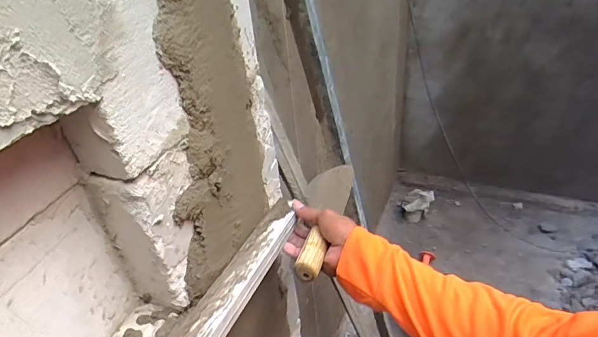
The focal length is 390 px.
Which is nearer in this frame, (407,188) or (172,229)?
(172,229)

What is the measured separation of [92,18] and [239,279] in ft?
1.080

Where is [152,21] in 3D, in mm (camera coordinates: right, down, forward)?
(-132, -131, 350)

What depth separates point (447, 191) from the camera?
7.480 feet

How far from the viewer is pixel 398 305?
1.547 ft

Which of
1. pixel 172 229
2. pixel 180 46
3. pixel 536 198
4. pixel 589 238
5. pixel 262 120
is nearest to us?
pixel 180 46

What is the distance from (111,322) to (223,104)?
27.8 cm

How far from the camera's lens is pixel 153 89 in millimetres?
366

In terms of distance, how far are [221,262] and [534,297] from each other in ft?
5.286

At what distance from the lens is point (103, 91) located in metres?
0.314

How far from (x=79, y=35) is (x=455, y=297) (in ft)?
1.450

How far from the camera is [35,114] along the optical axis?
270mm

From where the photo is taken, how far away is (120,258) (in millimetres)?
439

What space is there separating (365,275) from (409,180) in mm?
2010

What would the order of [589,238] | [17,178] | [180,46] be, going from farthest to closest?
[589,238], [180,46], [17,178]

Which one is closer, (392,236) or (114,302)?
(114,302)

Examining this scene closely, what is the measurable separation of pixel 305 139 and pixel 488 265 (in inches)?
52.14

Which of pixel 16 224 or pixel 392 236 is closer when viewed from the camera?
pixel 16 224

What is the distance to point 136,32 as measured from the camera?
337 mm

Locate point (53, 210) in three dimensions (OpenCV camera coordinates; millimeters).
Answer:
(-227, 39, 361)

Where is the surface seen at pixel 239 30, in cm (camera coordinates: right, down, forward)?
(-7.3, -17.0, 48.0)

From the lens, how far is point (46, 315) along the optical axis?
0.363m

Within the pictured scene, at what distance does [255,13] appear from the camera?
2.204ft
